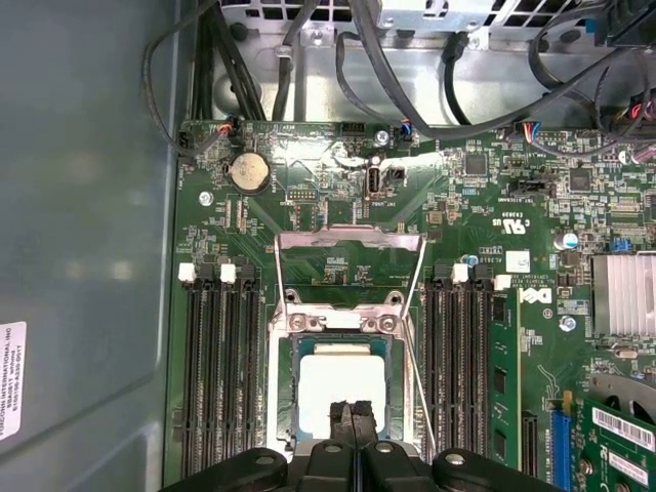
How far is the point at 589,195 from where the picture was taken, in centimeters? The camera is 22.2 cm from the point at 589,195.
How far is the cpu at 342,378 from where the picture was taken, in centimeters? The camera is 20.4 cm from the cpu at 342,378.
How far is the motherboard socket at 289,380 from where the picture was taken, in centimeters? The camera is 21.0 cm from the motherboard socket at 289,380.
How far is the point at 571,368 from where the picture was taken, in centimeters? The camera is 21.4 cm from the point at 571,368.
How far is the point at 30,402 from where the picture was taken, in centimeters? The camera is 11.5 cm from the point at 30,402.
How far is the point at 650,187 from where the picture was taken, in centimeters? The camera is 22.2 cm from the point at 650,187.
